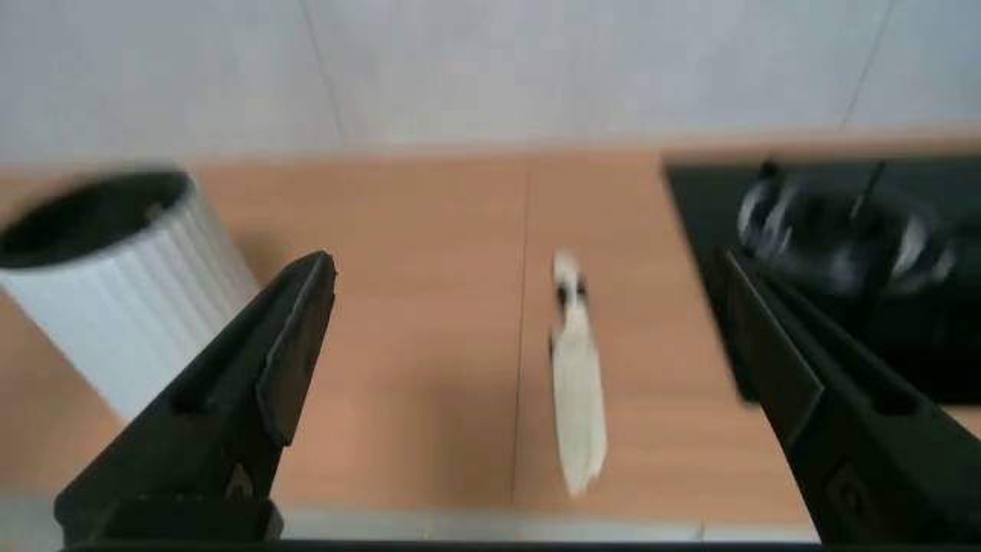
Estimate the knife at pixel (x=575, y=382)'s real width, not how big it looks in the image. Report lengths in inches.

Approximately 1.7 inches.

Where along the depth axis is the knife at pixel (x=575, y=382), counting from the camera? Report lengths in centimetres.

It's roughly 45.0 centimetres from the lens.

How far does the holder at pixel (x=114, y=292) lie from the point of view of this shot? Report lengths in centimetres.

Approximately 32.9 centimetres.

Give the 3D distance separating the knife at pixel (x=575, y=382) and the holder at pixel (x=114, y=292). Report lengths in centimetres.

Roughly 35.8 centimetres in a straight line.

